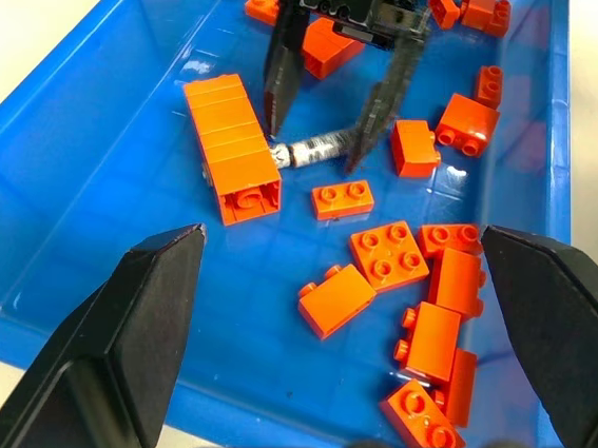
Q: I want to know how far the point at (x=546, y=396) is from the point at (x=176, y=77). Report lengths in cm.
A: 23.3
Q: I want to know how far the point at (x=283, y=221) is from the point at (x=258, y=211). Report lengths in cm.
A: 1.3
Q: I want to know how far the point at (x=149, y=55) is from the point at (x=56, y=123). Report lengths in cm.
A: 6.9
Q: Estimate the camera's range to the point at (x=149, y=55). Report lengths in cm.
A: 21.9
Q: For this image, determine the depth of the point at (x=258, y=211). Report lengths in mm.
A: 199
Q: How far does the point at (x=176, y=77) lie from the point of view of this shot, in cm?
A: 24.1
